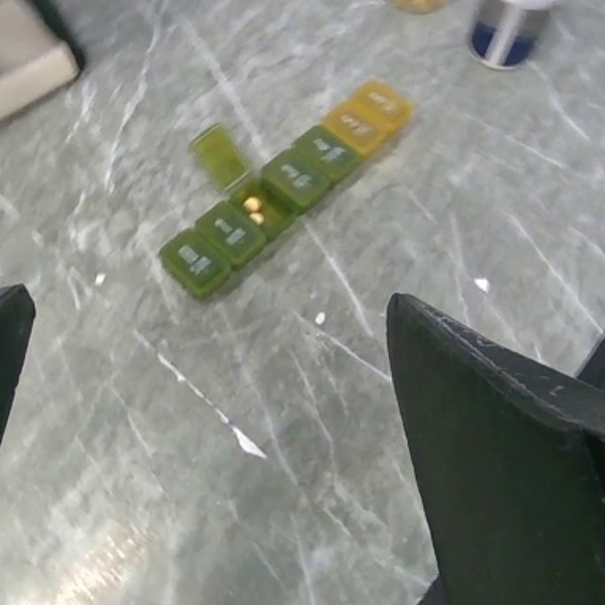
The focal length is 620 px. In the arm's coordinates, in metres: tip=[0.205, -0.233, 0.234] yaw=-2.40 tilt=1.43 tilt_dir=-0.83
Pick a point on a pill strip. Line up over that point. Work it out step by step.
Pill strip: at (281, 182)
Spot straight below the gripper: (225, 473)
Error right in the picture ≈ 0.033 m
Error up in the picture ≈ 0.174 m
Picture right, in the arm's axes = (cos(yaw), sin(yaw)) = (cos(-2.40), sin(-2.40)) = (-0.737, -0.675)
Picture up, in the arm's axes = (-sin(yaw), cos(yaw)) = (0.675, -0.737)
Move = error right · picture right + error up · picture up = 0.033 · (-0.737, -0.675) + 0.174 · (0.675, -0.737) = (0.093, -0.151) m
Goal = tip + move = (0.205, -0.233) + (0.093, -0.151) = (0.298, -0.384) m
Distance to move = √(0.093² + (-0.151)²) = 0.177 m
Lined up before the move (within 0.02 m)? 0.177 ≥ 0.02, so no
